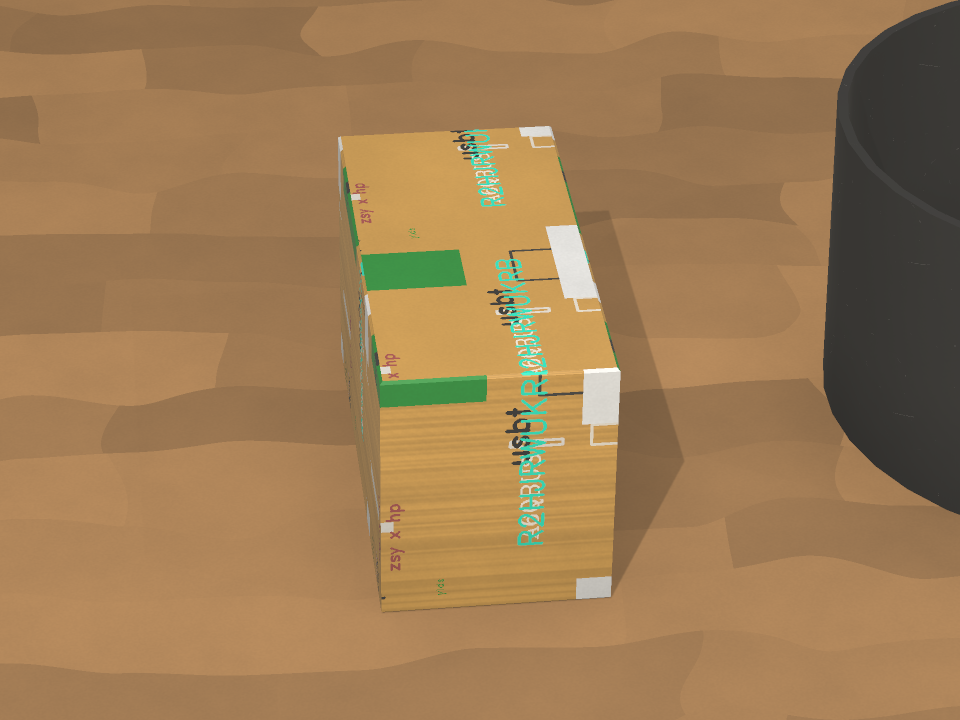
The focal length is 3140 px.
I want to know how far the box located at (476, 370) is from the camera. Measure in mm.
About 832 mm from the camera.
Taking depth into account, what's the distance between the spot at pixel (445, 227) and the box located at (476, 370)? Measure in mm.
73 mm
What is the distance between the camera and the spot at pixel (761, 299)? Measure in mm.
It's about 1007 mm away.
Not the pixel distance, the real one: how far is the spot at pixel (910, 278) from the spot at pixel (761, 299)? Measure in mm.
They're about 126 mm apart.
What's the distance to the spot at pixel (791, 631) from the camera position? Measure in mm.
866 mm or so.
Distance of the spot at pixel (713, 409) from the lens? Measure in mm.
It's roughly 955 mm from the lens.
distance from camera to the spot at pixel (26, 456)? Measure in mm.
Depth: 930 mm.
